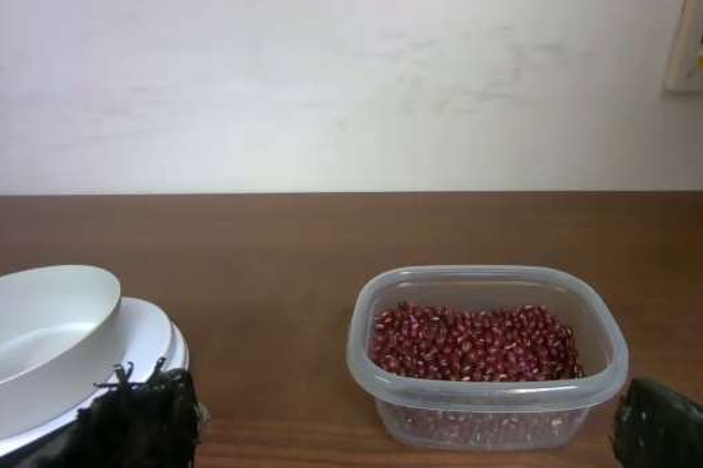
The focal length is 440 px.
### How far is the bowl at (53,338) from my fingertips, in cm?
about 32.9 centimeters

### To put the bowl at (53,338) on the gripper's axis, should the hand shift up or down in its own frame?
down

